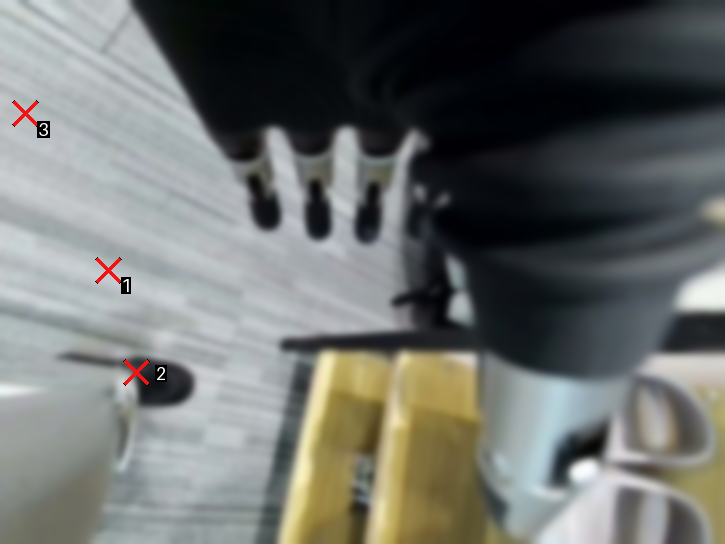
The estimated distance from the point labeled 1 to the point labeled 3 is 9.1 inches.
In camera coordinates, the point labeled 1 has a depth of 20.1 inches.
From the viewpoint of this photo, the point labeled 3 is 18.4 inches away.
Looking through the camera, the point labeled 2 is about 18.9 inches away.
